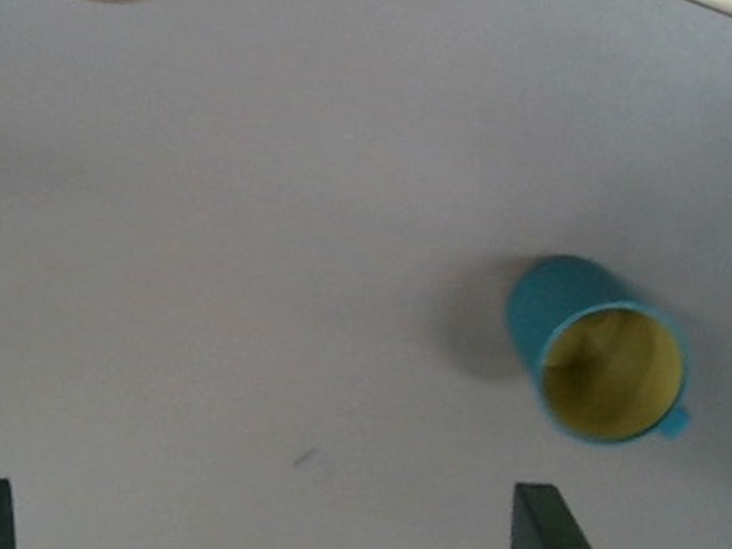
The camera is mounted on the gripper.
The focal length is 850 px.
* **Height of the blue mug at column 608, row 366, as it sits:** 9.1 cm
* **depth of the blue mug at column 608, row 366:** 51.5 cm
